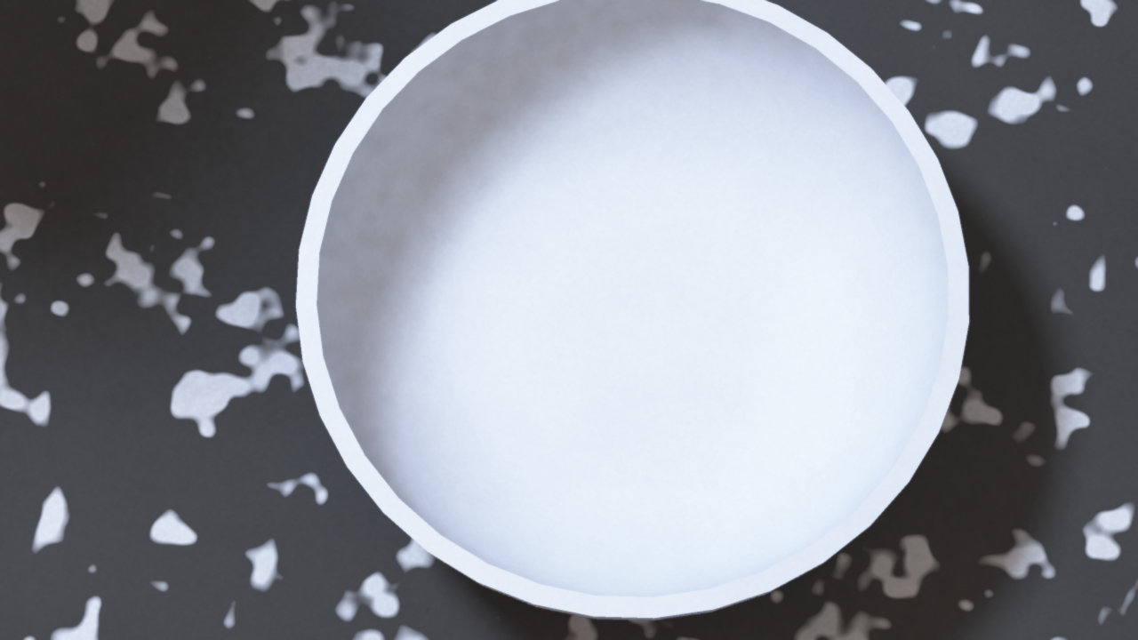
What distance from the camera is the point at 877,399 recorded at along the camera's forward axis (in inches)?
18.02

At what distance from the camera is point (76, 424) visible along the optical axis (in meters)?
0.472

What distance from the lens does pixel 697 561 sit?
452mm

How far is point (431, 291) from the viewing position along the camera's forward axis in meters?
0.470

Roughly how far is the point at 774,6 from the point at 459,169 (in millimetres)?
55

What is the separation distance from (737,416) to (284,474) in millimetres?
70

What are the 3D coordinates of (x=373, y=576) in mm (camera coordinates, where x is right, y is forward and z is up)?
(-30, 465, -39)

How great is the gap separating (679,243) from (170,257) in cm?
8.0

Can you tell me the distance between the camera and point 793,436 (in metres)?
0.464

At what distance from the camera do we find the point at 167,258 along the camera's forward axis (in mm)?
480

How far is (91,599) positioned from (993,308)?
0.147m

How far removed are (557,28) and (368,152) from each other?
3.5 centimetres

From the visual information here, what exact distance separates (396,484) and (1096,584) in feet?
0.355

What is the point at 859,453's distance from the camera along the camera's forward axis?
0.454m

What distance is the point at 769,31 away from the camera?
1.503ft

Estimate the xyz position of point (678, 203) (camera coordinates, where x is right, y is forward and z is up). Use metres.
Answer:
(0.017, 0.477, 0.018)

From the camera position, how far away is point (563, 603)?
16.98 inches

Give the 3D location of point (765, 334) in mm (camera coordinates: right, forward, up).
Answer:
(30, 471, -2)
